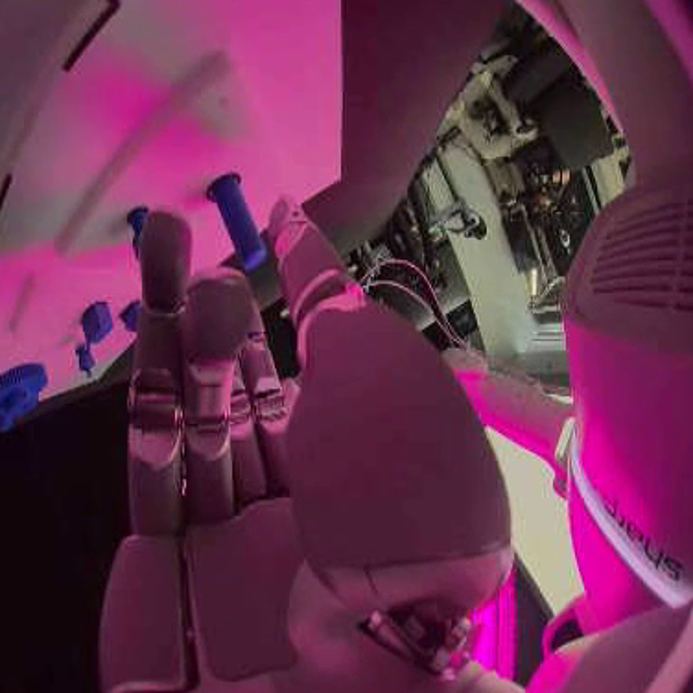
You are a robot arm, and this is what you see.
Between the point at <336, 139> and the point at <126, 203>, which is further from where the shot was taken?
The point at <336, 139>.
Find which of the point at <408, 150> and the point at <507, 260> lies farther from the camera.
The point at <507, 260>.
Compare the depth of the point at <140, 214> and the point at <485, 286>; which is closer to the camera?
The point at <140, 214>.
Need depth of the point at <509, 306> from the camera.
About 288.6 cm.
